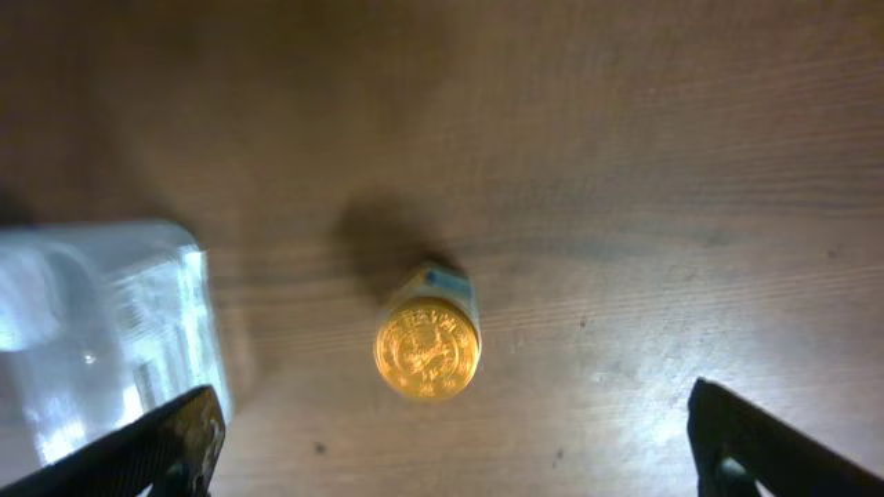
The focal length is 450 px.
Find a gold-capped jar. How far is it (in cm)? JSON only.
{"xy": [428, 343], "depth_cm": 16.4}
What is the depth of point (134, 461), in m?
0.07
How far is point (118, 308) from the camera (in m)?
0.15
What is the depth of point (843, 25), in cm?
18.1
